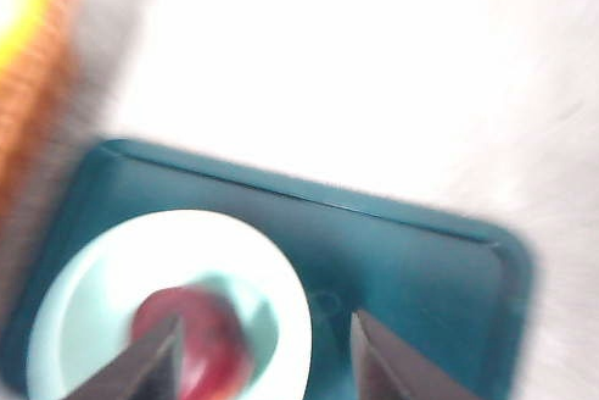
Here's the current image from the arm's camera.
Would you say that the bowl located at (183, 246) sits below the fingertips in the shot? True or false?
False.
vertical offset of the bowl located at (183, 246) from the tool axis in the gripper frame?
It's 49 millimeters down.
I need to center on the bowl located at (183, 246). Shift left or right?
Should be left.
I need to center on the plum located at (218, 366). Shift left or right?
Should be left.
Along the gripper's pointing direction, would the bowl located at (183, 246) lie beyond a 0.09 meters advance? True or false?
True.
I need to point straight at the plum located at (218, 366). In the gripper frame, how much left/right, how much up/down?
Move 21 millimeters left and 82 millimeters down.
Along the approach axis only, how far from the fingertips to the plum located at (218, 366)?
Something like 93 millimeters.
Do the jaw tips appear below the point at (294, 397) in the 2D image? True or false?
False.
